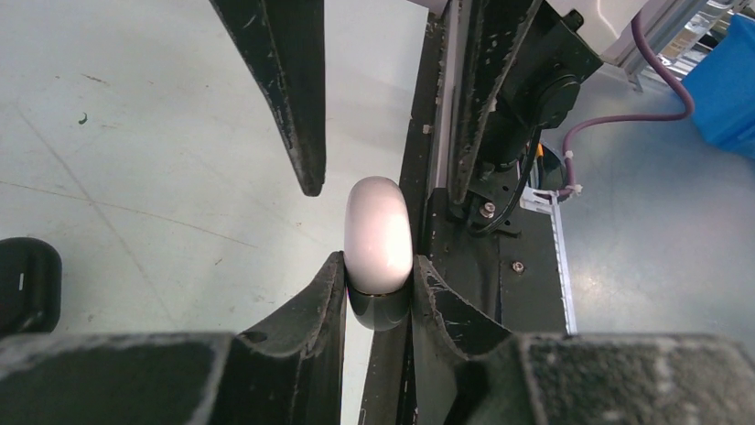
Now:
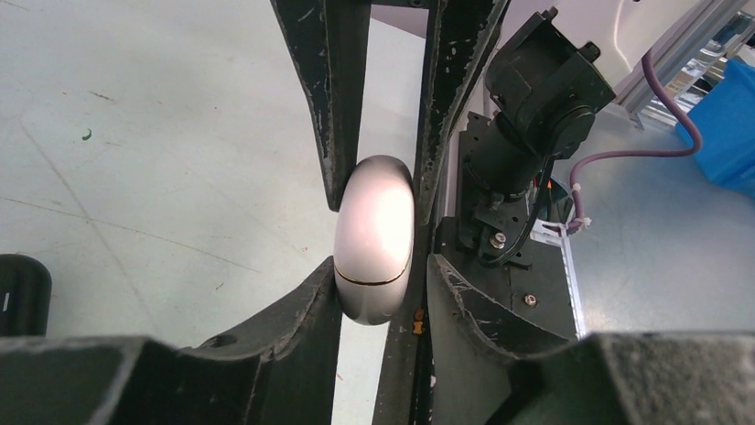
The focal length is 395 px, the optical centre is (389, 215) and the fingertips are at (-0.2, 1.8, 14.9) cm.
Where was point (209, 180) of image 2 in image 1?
[204, 160]
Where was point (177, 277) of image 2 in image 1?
[179, 254]
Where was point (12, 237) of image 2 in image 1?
[21, 221]
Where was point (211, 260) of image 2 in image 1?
[210, 237]
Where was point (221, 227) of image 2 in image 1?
[218, 205]
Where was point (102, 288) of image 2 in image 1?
[109, 267]
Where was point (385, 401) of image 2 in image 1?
[379, 363]
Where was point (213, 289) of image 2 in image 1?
[213, 265]
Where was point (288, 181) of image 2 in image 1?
[281, 158]
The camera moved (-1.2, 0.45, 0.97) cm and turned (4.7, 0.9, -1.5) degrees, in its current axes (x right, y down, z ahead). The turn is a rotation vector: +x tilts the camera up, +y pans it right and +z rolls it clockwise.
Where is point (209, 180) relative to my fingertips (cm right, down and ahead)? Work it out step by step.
Same point in image 1: (204, 160)
Lens distortion: small
With the camera's turn undone = (204, 160) rotated by (-4.7, -0.9, 1.5) degrees = (199, 188)
Shift in x = 199 - 209 = -10 px
Pixels from centre = 199 - 389 = -190 px
Depth = (focal length · move right - pixels from centre · move ahead) / shift = (395 · (-1.2) - (-190) · 0.97) / (-10) = (-474 - (-184.3)) / (-10) = -289.7 / (-10) = 29.0 cm
Right of the camera ≈ -13.4 cm
Down from the camera ≈ -2.5 cm
From the fingertips = (right, down, depth) - fingertips = (-13.4, -2.5, 29.0) - (-0.2, 1.8, 14.9) = (-13.2, -4.3, 14.1) cm
Between the fingers? no
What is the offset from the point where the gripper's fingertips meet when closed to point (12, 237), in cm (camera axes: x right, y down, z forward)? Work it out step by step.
Same point in image 1: (21, 221)
Lens distortion: small
With the camera's turn undone = (21, 221) rotated by (-4.7, -0.9, 1.5) degrees = (7, 244)
Shift in y = 244 - 237 = 7 px, too small to triangulate
Depth by eye ≈ 23.1 cm
Right of the camera ≈ -22.4 cm
Down from the camera ≈ 1.3 cm
From the fingertips = (right, down, depth) - fingertips = (-22.4, 1.3, 23.1) - (-0.2, 1.8, 14.9) = (-22.2, -0.5, 8.2) cm
Between the fingers? no
